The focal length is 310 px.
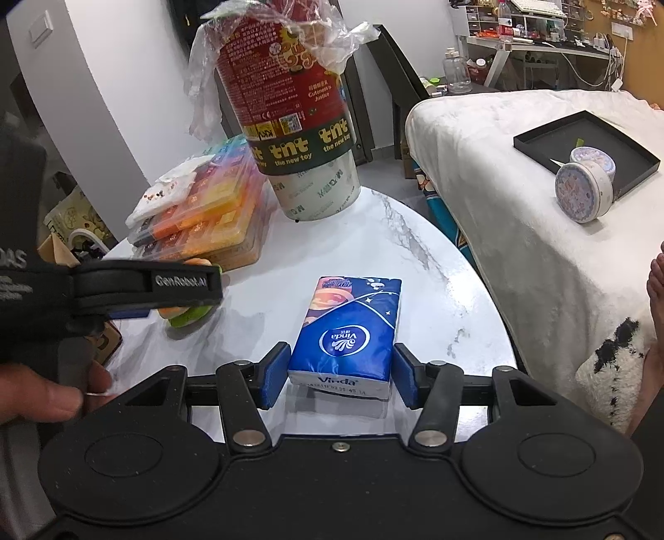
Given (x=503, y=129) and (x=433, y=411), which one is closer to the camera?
(x=433, y=411)

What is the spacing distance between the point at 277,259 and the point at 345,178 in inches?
3.80

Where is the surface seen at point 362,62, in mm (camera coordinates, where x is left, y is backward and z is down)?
(-118, -1361, -1118)

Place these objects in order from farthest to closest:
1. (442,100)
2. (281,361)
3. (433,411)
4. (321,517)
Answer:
(442,100) → (281,361) → (433,411) → (321,517)

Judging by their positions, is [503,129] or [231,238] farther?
[503,129]

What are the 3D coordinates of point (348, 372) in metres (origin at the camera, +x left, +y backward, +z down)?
(-0.003, -0.127, 0.041)

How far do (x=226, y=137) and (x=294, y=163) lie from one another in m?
1.586

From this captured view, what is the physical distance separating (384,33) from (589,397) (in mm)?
1355

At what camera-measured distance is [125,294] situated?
0.102 meters

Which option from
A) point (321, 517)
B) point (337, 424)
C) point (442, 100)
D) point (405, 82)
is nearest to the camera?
point (321, 517)

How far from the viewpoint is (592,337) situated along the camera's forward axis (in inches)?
16.05

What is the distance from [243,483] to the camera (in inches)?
1.71

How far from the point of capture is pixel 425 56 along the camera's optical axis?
4.437ft

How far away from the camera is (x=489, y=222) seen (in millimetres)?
736

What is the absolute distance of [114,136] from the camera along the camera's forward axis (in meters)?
0.636

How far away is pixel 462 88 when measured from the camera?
117.0 cm

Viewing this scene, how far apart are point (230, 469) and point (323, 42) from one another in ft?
0.800

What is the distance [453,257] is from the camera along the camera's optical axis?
216 mm

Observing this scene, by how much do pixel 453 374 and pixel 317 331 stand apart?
0.245 feet

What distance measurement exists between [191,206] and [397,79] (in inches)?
52.32

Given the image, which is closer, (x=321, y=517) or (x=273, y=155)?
(x=321, y=517)

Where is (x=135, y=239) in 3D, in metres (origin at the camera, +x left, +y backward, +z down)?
(0.201, -0.255, -0.035)

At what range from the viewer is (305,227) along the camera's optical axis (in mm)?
285
